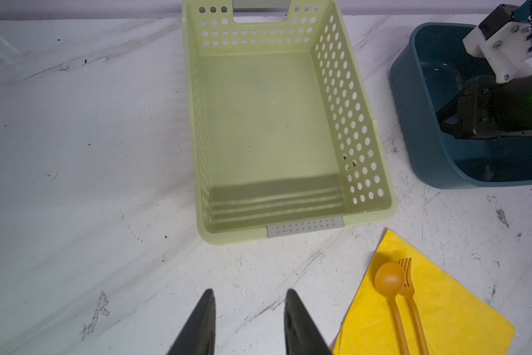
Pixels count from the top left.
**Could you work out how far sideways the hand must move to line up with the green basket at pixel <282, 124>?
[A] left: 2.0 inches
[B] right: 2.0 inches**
B

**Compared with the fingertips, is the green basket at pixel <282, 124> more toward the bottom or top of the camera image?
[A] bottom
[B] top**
B

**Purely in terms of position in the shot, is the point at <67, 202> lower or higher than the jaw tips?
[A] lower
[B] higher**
B

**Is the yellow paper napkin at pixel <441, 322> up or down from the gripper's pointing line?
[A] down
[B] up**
A

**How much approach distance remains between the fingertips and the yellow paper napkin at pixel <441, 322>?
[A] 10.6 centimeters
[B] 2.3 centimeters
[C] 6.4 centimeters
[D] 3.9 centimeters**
A

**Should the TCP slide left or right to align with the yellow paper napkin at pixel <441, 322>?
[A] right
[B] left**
A

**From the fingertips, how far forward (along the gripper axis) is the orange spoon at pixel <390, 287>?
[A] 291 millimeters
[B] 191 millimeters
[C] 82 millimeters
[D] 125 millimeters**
D

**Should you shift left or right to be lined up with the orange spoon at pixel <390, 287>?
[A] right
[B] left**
A

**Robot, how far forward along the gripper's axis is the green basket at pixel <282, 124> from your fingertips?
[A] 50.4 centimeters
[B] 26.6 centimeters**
B

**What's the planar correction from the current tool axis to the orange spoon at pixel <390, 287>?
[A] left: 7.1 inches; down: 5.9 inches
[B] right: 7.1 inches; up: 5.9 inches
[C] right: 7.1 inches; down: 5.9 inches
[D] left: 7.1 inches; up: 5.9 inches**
C

